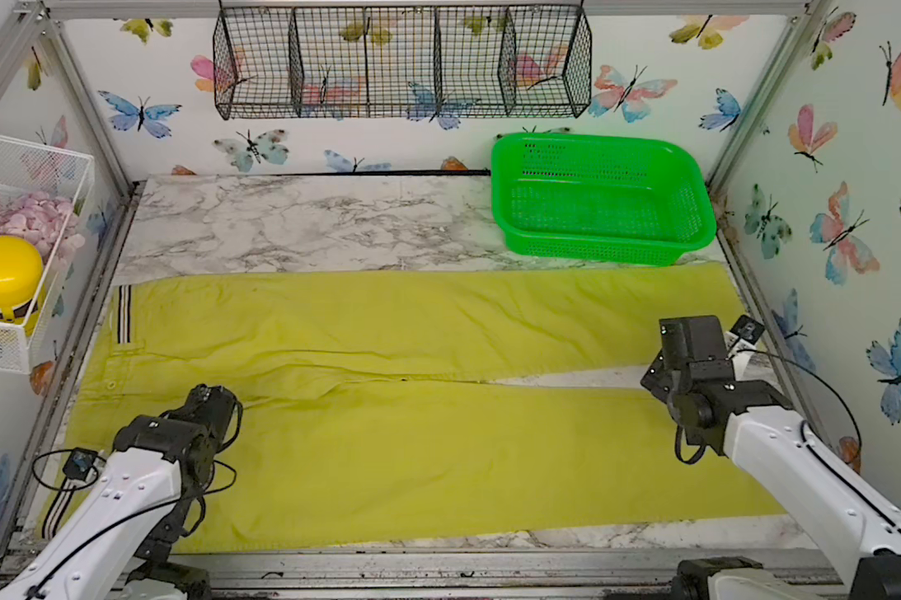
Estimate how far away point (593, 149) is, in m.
1.171
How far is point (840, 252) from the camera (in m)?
0.924
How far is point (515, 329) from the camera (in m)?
1.022
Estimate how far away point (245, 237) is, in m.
1.156
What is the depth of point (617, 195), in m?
1.222
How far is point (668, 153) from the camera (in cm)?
116.5
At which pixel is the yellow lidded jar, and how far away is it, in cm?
(2, 275), 64.2 cm
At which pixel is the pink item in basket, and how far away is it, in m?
(51, 222), 0.701 m
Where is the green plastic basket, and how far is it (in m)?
(603, 199), 1.215 m
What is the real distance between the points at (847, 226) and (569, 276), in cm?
40.9
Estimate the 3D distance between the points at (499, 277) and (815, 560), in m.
0.586
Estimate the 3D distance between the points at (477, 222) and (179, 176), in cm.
60.5
